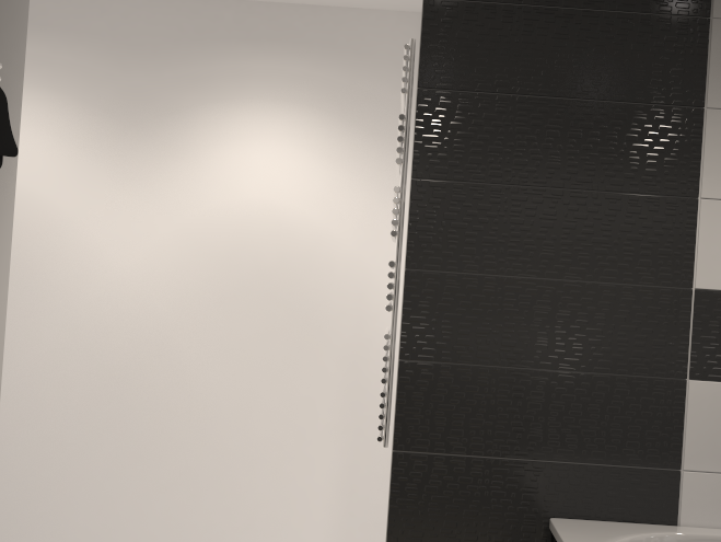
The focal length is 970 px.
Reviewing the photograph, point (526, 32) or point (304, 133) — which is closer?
point (526, 32)

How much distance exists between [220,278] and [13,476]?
123 centimetres

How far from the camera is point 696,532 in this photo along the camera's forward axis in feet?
9.39

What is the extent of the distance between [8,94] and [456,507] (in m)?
1.80

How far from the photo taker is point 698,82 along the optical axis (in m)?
2.95

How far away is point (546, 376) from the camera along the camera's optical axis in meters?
2.96

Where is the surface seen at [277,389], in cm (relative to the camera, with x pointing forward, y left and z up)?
(419, 36, -51)

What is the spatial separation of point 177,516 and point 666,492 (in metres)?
2.17

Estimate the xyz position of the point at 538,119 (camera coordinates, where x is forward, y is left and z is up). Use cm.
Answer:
(297, -55, 47)

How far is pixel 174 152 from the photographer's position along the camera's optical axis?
13.9ft

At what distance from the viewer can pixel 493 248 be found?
117 inches

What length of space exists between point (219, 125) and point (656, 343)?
2155 mm

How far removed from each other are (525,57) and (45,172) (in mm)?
2271

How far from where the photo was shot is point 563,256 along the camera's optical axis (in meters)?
2.96

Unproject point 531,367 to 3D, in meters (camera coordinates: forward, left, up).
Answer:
(2.96, -0.53, -0.30)

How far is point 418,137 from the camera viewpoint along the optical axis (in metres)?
2.98

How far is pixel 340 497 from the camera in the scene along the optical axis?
4180 mm

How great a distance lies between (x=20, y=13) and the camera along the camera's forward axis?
9.42ft

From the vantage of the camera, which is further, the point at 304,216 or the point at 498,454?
the point at 304,216

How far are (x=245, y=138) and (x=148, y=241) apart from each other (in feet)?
2.00
